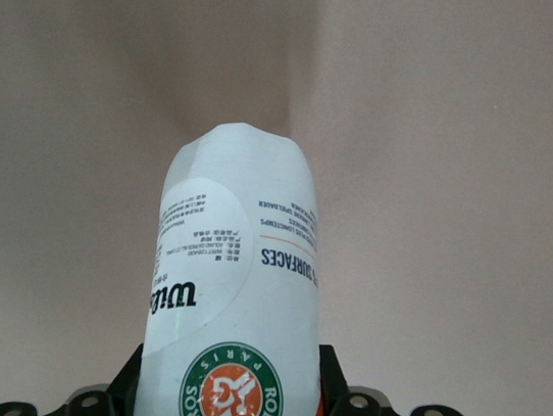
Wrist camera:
So which is further, the can at (232, 315) or the spot at (124, 357)?

The spot at (124, 357).

So which is further, the spot at (321, 206) or the spot at (286, 353)?

The spot at (321, 206).

So which is further, the spot at (536, 195) or the spot at (508, 402)?

The spot at (508, 402).

So which is further, the spot at (506, 188) or the spot at (267, 376)?

The spot at (506, 188).

What is the Euclidean distance between the can at (232, 315) and the spot at (267, 376)? Report lengths in mm.

20 millimeters.

Please determine how far apart the spot at (536, 195) and the spot at (286, 353) are. Report lengths in mm.

232 millimeters.

Checking: how far is the spot at (321, 206) from the spot at (506, 188)? Report lengths in mm.

120 millimeters.

The spot at (124, 357) to the spot at (508, 402), how far? Report lengths in mm.

371 millimeters.

